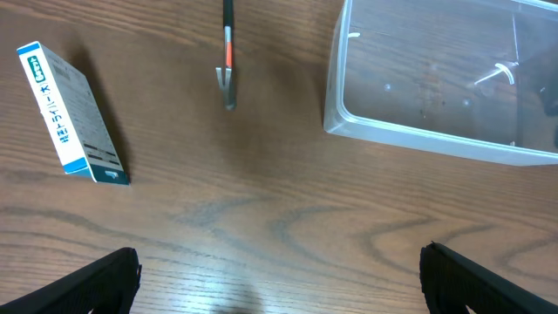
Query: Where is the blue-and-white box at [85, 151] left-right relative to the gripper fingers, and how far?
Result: Left by 18.2 centimeters.
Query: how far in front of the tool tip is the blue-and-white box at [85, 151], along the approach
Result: Approximately 16.7 centimeters.
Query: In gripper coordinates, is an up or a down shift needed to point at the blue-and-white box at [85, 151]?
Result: Down.
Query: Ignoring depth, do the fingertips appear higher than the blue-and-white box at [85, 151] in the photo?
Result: No.
